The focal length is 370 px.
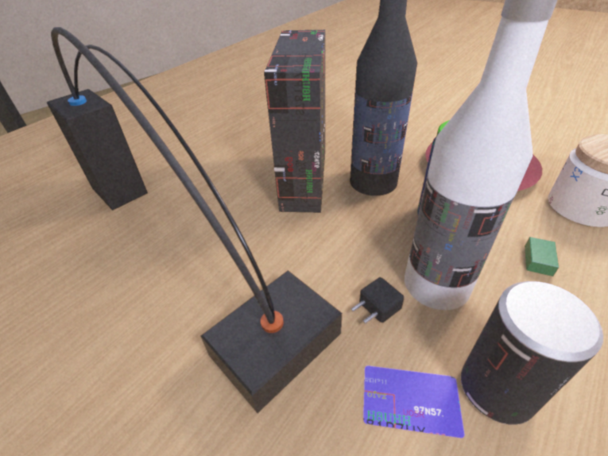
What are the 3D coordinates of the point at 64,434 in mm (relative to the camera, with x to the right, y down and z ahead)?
(-215, 186, 330)

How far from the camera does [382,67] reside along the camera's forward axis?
1.429ft

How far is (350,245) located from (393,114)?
178 mm

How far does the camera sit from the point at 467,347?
0.377 metres

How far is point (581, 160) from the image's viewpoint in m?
0.466

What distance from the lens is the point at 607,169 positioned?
44.3 cm

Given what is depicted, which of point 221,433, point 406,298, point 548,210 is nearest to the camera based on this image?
point 221,433

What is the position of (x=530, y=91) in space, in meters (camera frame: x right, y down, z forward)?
(0.501, -0.302, 0.811)

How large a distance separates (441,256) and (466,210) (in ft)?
0.202

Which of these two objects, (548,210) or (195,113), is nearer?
(548,210)

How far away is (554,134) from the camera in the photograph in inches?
26.57

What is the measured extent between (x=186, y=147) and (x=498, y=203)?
0.273 m

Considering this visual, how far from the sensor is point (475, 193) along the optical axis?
0.988 ft

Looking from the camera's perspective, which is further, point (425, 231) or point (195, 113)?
point (195, 113)

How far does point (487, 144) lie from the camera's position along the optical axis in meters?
0.279

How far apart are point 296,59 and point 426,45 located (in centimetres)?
80.6

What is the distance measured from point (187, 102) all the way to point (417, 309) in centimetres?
69.7

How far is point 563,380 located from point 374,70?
0.361 meters

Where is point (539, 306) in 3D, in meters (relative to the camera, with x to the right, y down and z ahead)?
(0.171, 0.057, 0.268)

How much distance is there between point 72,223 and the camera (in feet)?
1.781

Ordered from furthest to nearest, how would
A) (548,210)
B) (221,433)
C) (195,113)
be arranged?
(195,113) → (548,210) → (221,433)

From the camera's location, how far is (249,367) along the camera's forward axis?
1.069 feet
